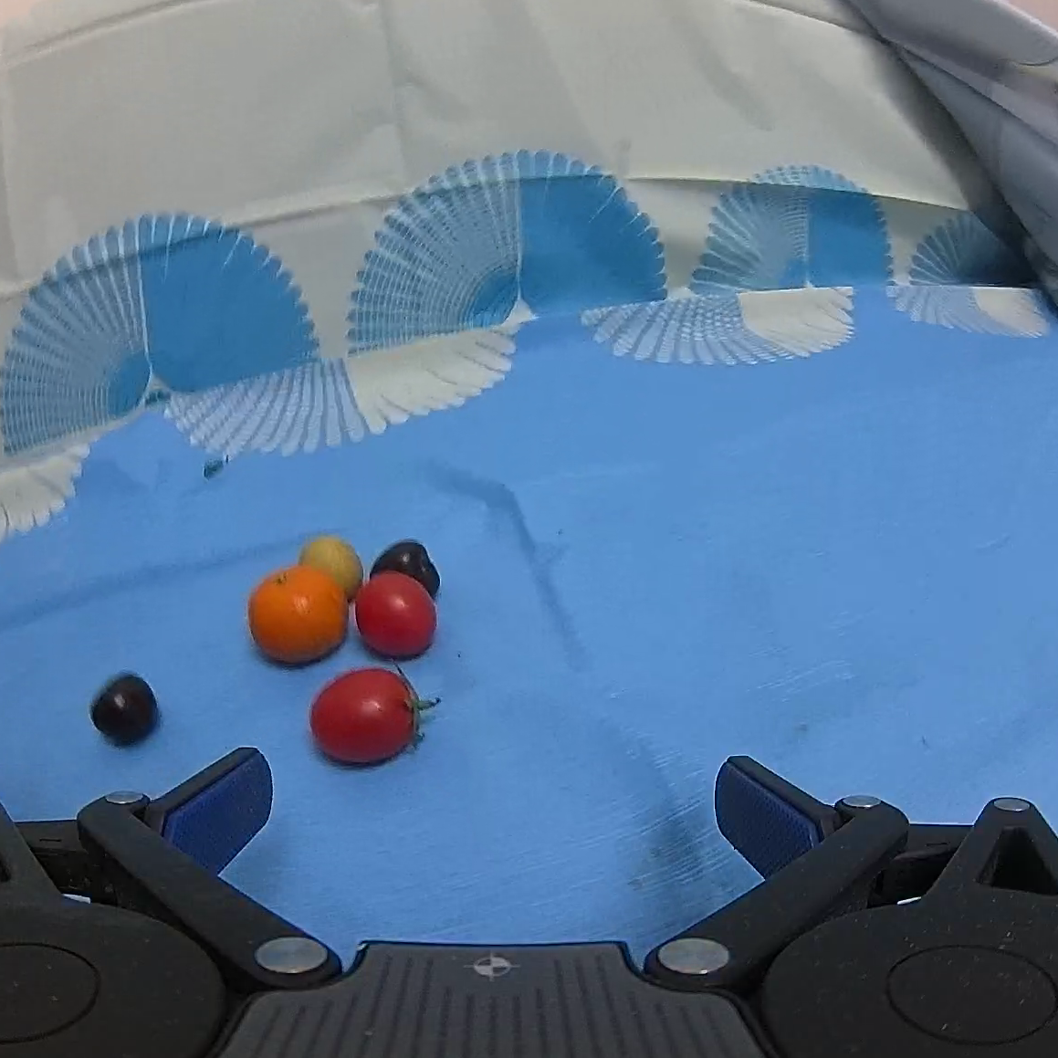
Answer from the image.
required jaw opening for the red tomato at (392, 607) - 29 mm.
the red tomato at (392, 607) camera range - 240 mm.
